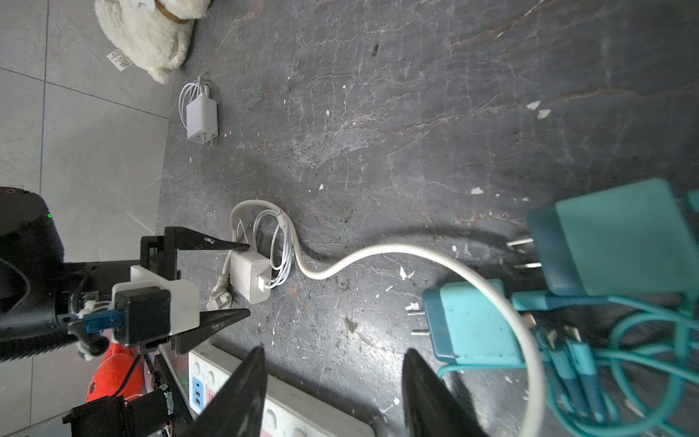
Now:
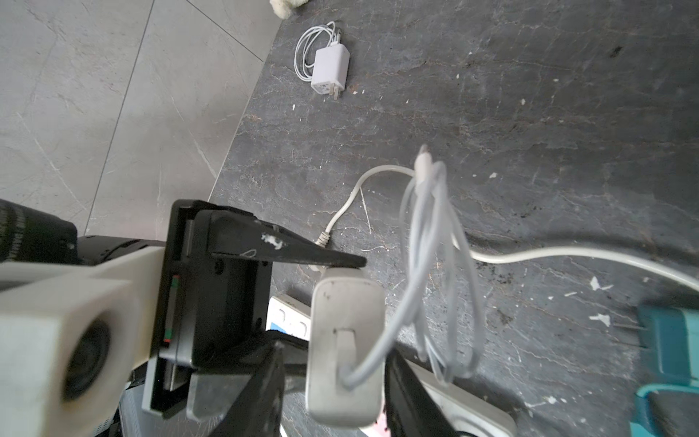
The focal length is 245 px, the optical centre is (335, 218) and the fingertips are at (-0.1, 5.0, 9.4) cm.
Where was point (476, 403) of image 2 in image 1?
[337, 421]
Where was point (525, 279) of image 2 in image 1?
[358, 282]
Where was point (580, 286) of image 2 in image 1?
[394, 278]
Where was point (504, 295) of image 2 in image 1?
[347, 302]
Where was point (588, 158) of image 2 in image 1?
[376, 153]
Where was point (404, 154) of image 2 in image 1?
[263, 183]
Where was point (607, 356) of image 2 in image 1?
[424, 344]
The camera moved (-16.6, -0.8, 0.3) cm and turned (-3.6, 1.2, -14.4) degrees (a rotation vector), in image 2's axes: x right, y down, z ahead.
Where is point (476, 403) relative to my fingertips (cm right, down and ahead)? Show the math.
In image 1: (337, 421)
Lens distortion: small
With the camera's turn undone = (337, 421) rotated by (3.6, -1.2, 14.4) degrees = (286, 391)
Parallax in x = 286 - 476 = -190 px
Pixels from centre = 286 - 335 = -49 px
Depth = (focal length * move right - pixels from centre * move ahead) / parallax = (245 * (-16.6) - (-49) * 0.3) / (-190) = (-4067 - (-14.7)) / (-190) = -4052.3 / (-190) = 21.3 cm
Right of the camera: about 12.3 cm
Down from the camera: about 15.1 cm
From the fingertips = (right, down, depth) - fingertips = (12.3, 15.1, 21.3) - (-0.1, 5.0, 9.4) = (12.4, 10.1, 11.9) cm
Between the fingers? no
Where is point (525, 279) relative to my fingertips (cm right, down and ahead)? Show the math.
In image 1: (358, 282)
Lens distortion: small
With the camera's turn undone = (358, 282) rotated by (3.6, -1.2, 14.4) degrees = (338, 269)
Parallax in x = 338 - 525 = -187 px
Pixels from centre = 338 - 335 = 3 px
Depth = (focal length * move right - pixels from centre * move ahead) / parallax = (245 * (-16.6) - 3 * 0.3) / (-187) = (-4067 - 0.9) / (-187) = -4067.9 / (-187) = 21.8 cm
Right of the camera: about 17.0 cm
Down from the camera: about 5.1 cm
From the fingertips = (right, down, depth) - fingertips = (17.0, 5.1, 21.8) - (-0.1, 5.0, 9.4) = (17.1, 0.1, 12.4) cm
Between the fingers? no
